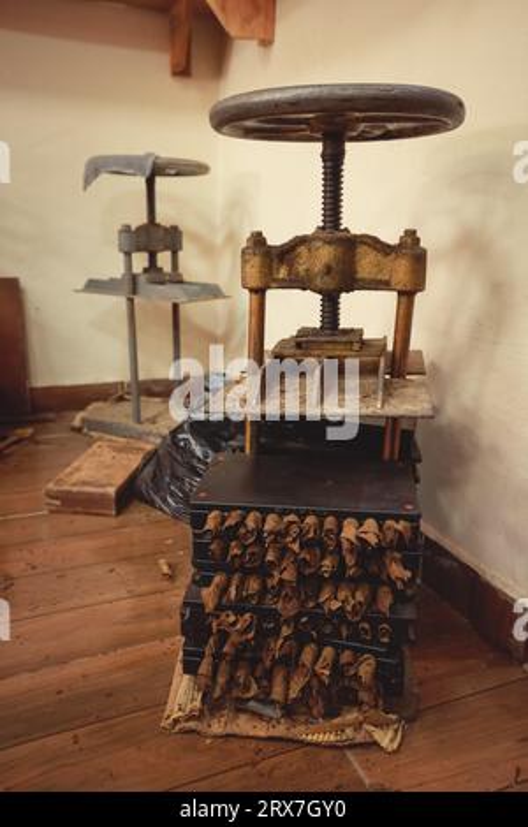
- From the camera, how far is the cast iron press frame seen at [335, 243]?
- Maybe 1.50 metres.
